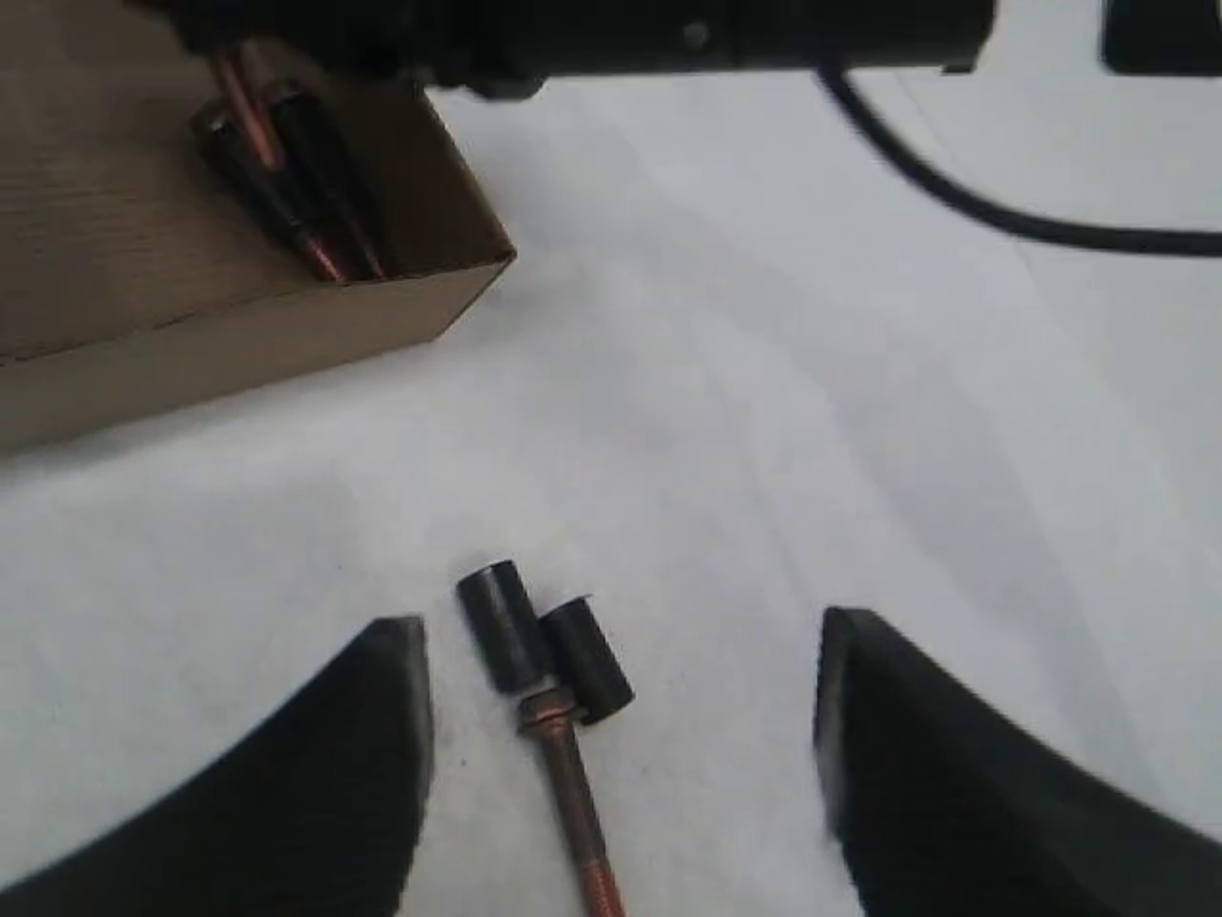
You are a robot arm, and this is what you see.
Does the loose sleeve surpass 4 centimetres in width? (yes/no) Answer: No.
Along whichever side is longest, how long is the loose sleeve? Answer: Roughly 3.5 centimetres.
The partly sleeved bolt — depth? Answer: Roughly 26.6 centimetres.
